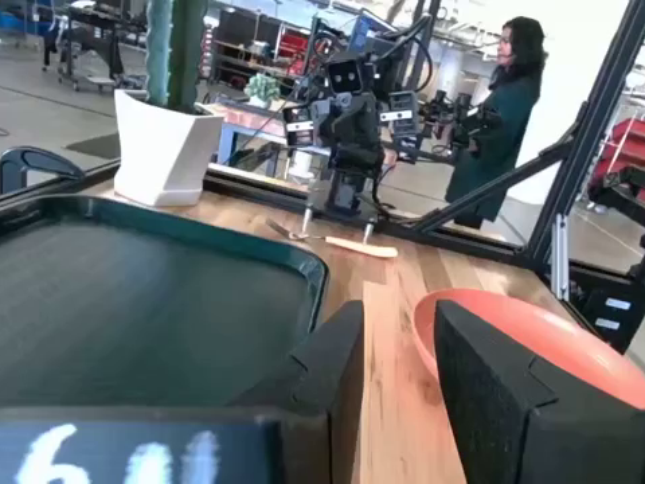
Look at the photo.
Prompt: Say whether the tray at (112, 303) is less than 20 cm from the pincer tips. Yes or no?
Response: No.

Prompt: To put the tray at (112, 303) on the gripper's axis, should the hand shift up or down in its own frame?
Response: Down.

